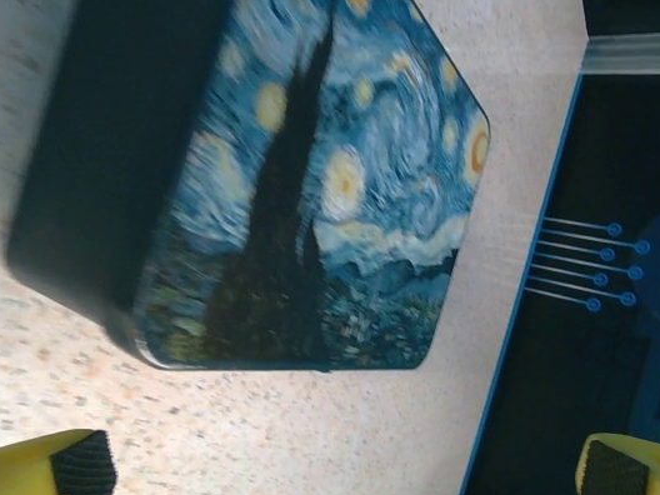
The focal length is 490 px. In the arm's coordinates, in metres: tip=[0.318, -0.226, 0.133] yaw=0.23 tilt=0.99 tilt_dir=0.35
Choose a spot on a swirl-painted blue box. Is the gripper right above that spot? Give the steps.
Swirl-painted blue box: pixel (258, 156)
Spot straight below the gripper: (34, 307)
Offset right in the image ~ 0.029 m
Offset up in the image ~ 0.050 m
Image right, in the arm's axes = (cos(yaw), sin(yaw)) = (cos(0.23), sin(0.23)) = (0.974, 0.228)
Image up, in the arm's axes = (-sin(yaw), cos(yaw)) = (-0.228, 0.974)
Move = offset right * image right + offset up * image up = 0.029 * (0.974, 0.228) + 0.050 * (-0.228, 0.974) = (0.017, 0.055) m
Target = tip + move = (0.318, -0.226) + (0.017, 0.055) = (0.335, -0.171) m
Distance to move = sqrt(0.017**2 + 0.055**2) = 0.058 m
Lined up (within 0.02 m)? 0.058 >= 0.02, so no
